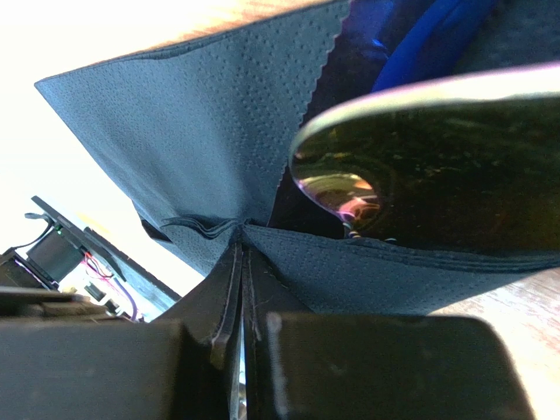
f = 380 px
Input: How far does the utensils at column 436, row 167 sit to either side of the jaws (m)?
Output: right by 0.037
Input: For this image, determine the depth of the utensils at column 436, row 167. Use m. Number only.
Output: 0.070
